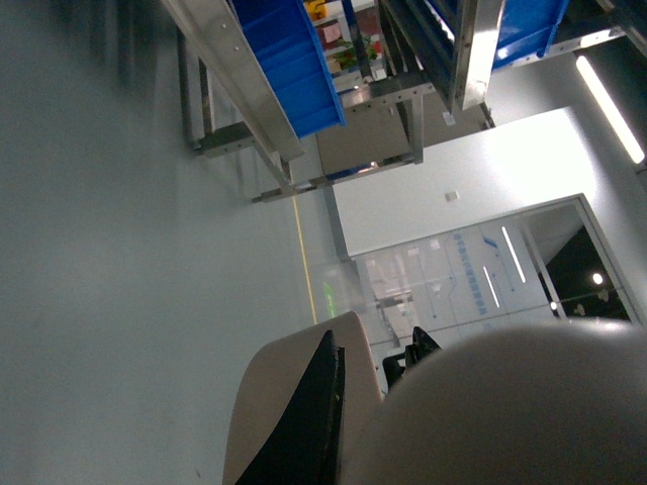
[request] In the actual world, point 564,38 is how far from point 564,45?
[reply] Approx. 0.028 m
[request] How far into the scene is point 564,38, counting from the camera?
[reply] Approx. 1.189 m
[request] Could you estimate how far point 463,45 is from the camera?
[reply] Approx. 0.935 m
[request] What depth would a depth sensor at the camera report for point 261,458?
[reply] Approx. 0.076 m
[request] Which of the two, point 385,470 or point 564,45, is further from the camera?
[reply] Point 564,45
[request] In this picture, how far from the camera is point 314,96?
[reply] Approx. 1.075 m
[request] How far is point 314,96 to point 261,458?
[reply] Approx. 1.099 m
